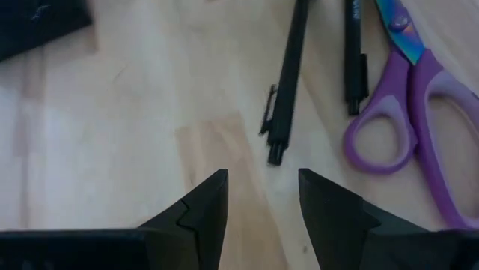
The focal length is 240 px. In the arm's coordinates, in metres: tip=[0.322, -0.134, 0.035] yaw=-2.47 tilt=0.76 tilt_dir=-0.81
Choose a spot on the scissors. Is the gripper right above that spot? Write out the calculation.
Scissors: at (416, 79)
Going straight down, the gripper lands at: (264, 191)
Error right in the image ≈ 0.089 m
Error up in the image ≈ 0.059 m
Image right, in the arm's axes = (cos(yaw), sin(yaw)) = (cos(-2.47), sin(-2.47)) = (-0.783, -0.622)
Image up, in the arm's axes = (-sin(yaw), cos(yaw)) = (0.622, -0.783)
Move = error right × image right + error up × image up = 0.089 × (-0.783, -0.622) + 0.059 × (0.622, -0.783) = (-0.033, -0.102) m
Target = tip + move = (0.322, -0.134) + (-0.033, -0.102) = (0.289, -0.236) m
Distance to move = √((-0.033)² + (-0.102)²) = 0.107 m
Lined up (within 0.02 m)? 0.107 ≥ 0.02, so no
